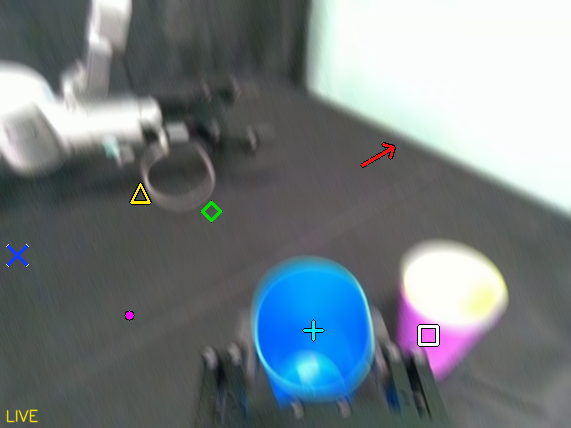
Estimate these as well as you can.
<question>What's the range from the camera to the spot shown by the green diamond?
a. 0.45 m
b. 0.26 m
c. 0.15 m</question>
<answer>a</answer>
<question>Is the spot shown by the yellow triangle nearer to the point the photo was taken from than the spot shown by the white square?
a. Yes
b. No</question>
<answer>b</answer>
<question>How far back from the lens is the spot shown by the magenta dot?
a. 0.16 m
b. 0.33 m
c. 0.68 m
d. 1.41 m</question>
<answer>b</answer>
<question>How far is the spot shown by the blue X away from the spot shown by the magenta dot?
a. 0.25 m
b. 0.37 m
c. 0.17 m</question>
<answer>c</answer>
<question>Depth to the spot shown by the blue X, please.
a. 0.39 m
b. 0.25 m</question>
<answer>a</answer>
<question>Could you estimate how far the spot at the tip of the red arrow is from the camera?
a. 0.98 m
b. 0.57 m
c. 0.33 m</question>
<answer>b</answer>
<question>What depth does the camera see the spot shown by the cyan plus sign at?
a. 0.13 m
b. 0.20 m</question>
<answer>b</answer>
